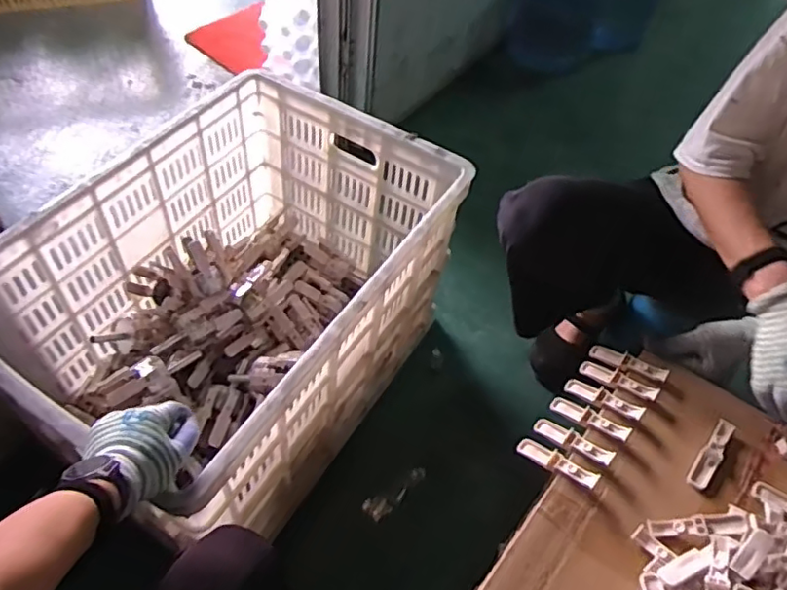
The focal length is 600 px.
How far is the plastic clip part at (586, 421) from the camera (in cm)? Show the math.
Endpoints: (552, 401), (629, 437)
Physical size ≈ 11.0 cm
Size in pixels = sqrt((629 - 552)^2 + (437 - 401)^2) = 85 px
Depth = focal length * physical size / size in pixels = 600 * 11.0 / 85 = 77.6 cm
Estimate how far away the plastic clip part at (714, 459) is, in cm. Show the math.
Endpoints: (731, 423), (693, 487)
Physical size ≈ 9.1 cm
Size in pixels = sqrt((731 - 693)^2 + (487 - 423)^2) = 74 px
Depth = focal length * physical size / size in pixels = 600 * 9.1 / 74 = 73.8 cm
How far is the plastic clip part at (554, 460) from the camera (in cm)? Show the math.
Endpoints: (519, 442), (597, 485)
Physical size ≈ 10.9 cm
Size in pixels = sqrt((597 - 519)^2 + (485 - 442)^2) = 89 px
Depth = focal length * physical size / size in pixels = 600 * 10.9 / 89 = 73.5 cm
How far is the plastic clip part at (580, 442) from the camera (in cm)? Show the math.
Endpoints: (534, 424), (613, 460)
Physical size ≈ 10.8 cm
Size in pixels = sqrt((613 - 534)^2 + (460 - 424)^2) = 87 px
Depth = focal length * physical size / size in pixels = 600 * 10.8 / 87 = 74.5 cm
